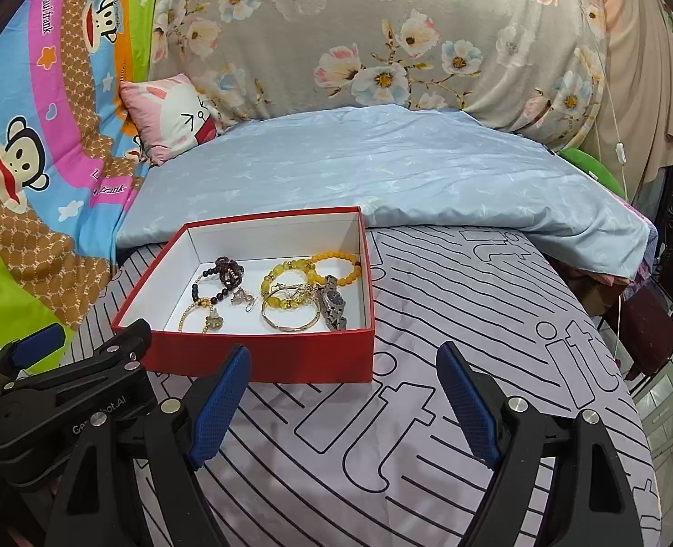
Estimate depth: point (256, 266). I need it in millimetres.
Its depth is about 348 millimetres.
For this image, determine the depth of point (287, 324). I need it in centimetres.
Maybe 27.1 centimetres.
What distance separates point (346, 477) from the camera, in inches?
6.2 inches from the camera.
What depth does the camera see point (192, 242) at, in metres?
Point (192, 242) sits about 0.346 metres away.
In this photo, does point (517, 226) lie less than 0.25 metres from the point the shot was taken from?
no
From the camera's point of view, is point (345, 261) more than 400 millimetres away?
no
